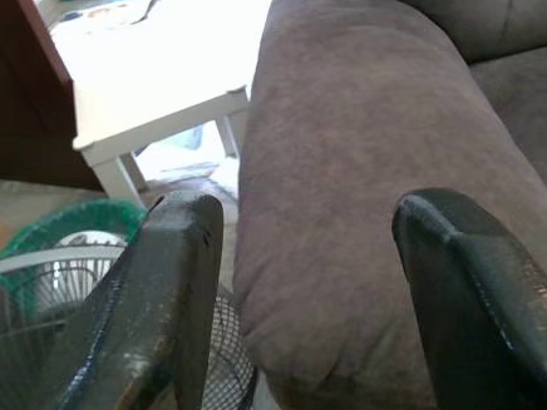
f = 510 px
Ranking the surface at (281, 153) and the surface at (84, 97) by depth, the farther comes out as the surface at (84, 97).
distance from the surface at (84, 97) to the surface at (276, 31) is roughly 572 millimetres
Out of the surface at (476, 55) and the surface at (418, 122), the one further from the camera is the surface at (476, 55).
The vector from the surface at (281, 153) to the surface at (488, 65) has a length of 446 millimetres.
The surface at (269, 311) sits 332 millimetres from the camera.
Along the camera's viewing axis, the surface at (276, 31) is 636 millimetres out.
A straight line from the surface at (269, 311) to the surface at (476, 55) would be 561 millimetres long.
